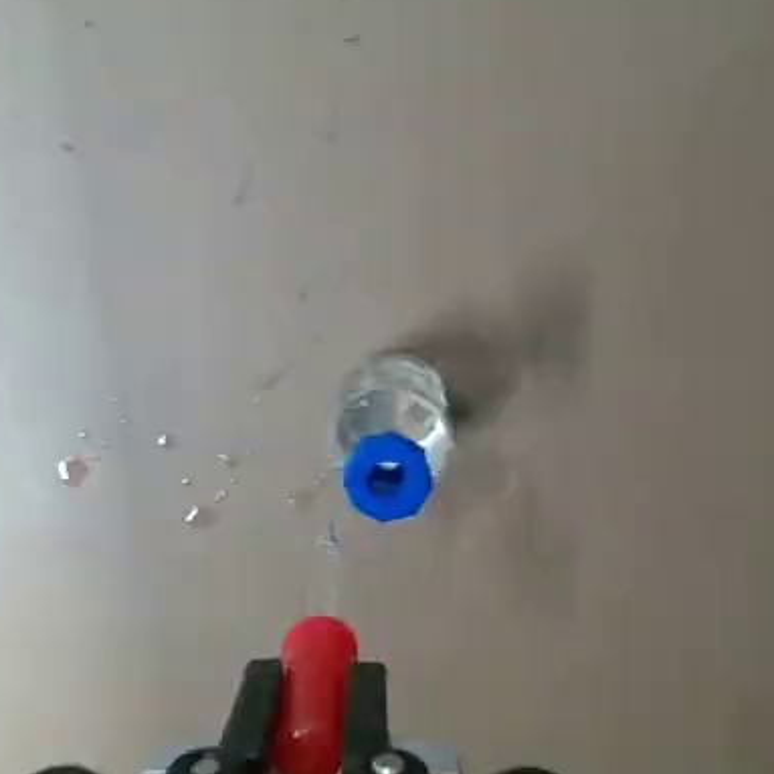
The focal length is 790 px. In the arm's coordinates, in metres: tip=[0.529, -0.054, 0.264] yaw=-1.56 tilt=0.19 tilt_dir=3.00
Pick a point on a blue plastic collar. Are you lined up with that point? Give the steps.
Blue plastic collar: pixel (395, 441)
Spot straight below the gripper: (354, 439)
Gap right in the picture ≈ 0.017 m
Gap up in the picture ≈ 0.000 m
Picture right, in the arm's axes = (cos(yaw), sin(yaw)) = (cos(-1.56), sin(-1.56)) = (0.011, -1.000)
Picture up, in the arm's axes = (-sin(yaw), cos(yaw)) = (1.000, 0.011)
Move = gap right × picture right + gap up × picture up = 0.017 × (0.011, -1.000) + 0.000 × (1.000, 0.011) = (0.000, -0.017) m
New position = tip + move = (0.529, -0.054) + (0.000, -0.017) = (0.529, -0.071) m
Length of the move = √(0.000² + (-0.017)²) = 0.017 m
Lined up (within 0.02 m)? 0.017 < 0.02, so yes
